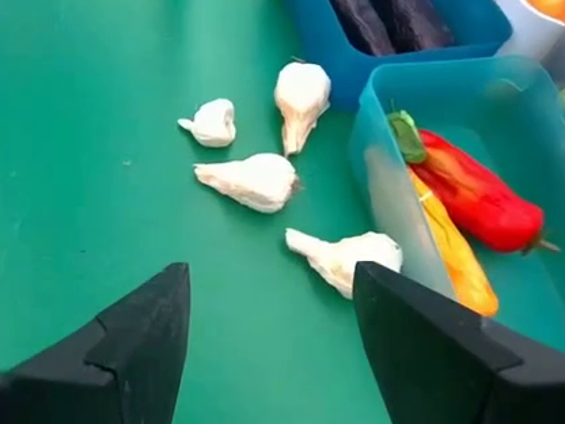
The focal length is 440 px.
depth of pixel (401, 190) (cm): 26.5
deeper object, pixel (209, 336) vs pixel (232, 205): pixel (232, 205)
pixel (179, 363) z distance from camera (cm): 9.3
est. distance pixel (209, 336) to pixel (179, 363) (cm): 16.9
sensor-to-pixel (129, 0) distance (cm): 36.7
